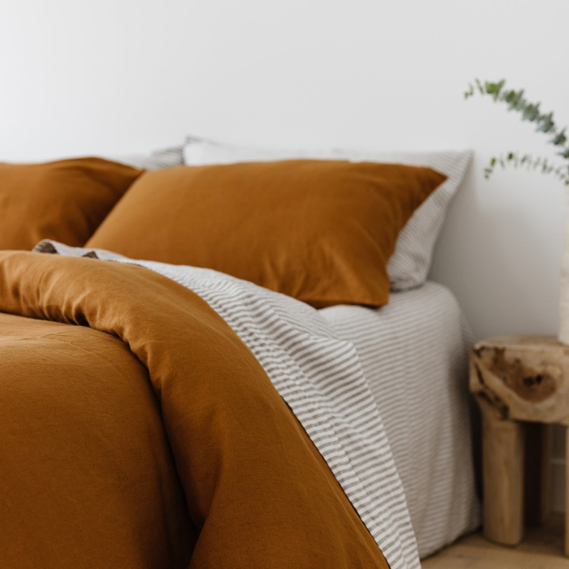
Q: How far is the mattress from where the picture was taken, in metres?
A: 2.09 m
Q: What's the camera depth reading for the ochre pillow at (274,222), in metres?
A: 2.16 m
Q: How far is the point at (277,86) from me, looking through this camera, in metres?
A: 2.68 m
